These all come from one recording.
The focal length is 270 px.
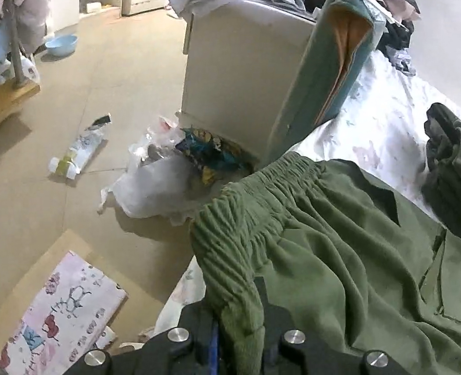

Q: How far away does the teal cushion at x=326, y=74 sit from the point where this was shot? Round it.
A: About 35cm.
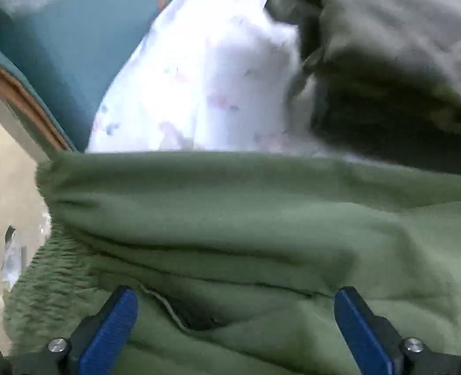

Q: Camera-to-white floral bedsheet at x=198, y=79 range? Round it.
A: About 25cm.
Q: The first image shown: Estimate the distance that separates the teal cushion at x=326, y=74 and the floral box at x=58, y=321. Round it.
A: About 64cm.
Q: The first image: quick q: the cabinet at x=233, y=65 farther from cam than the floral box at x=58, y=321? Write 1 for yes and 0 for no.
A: 1
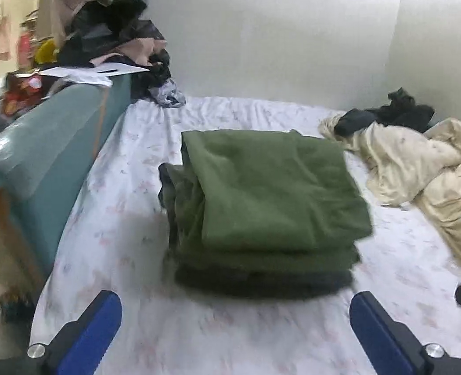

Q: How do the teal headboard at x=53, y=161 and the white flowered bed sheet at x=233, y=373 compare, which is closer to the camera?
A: The white flowered bed sheet.
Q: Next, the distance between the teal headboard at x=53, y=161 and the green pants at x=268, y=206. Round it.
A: About 33cm.
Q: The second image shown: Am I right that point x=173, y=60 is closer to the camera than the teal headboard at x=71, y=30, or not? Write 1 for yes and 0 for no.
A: 0
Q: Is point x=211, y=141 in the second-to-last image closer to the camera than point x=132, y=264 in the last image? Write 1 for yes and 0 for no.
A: 1
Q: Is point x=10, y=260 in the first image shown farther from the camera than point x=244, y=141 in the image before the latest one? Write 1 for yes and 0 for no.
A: 1
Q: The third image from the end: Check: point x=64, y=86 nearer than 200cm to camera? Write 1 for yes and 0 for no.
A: 1
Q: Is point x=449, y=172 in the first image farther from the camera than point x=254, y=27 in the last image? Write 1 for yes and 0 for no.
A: 0
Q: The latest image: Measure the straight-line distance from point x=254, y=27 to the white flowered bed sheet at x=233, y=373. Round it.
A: About 146cm.
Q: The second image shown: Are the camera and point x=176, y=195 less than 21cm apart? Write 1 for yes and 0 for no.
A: 1
